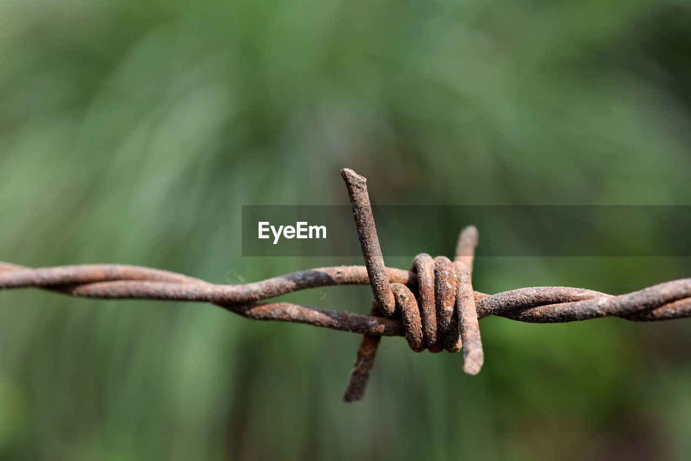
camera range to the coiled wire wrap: 7.3 cm
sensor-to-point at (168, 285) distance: 8.4 cm
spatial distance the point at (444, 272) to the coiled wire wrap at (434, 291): 0.3 cm
